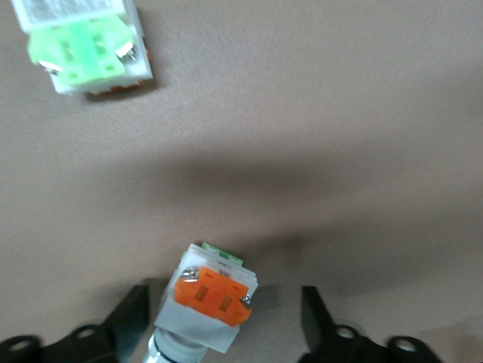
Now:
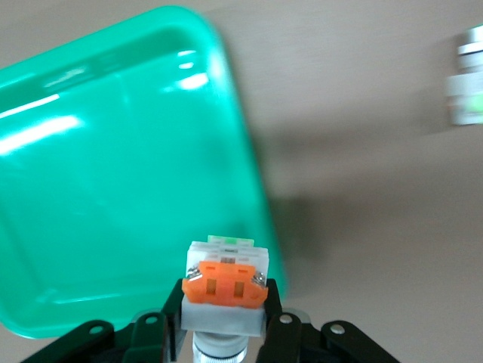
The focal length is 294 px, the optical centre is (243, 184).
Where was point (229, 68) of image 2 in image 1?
out of view
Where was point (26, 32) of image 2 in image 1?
out of view
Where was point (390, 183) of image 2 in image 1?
[5, 209]
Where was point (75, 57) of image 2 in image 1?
out of view
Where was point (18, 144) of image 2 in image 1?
out of view
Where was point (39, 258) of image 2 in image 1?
out of view
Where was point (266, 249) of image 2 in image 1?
moved
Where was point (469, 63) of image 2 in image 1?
out of view
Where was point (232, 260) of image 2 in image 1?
moved
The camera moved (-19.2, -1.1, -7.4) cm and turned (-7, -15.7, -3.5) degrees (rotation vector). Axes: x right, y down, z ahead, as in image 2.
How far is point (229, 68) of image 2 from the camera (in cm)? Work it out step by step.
Match in image 1: out of view, so can't triangulate
Depth ≈ 23.4 cm
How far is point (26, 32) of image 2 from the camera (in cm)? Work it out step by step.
Match in image 1: out of view, so can't triangulate
Depth ≈ 25.5 cm
